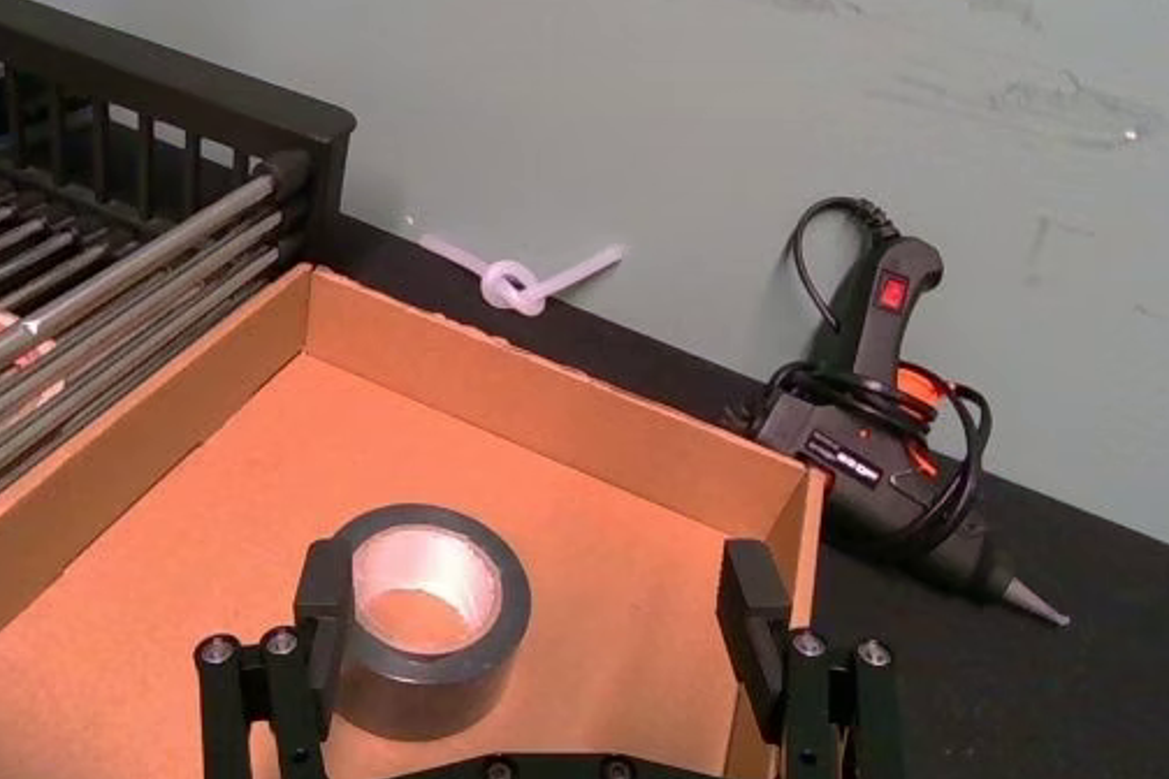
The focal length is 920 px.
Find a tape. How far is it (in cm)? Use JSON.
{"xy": [441, 587], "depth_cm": 27.1}
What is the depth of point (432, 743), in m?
0.237
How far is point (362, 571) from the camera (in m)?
0.258
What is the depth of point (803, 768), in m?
0.140
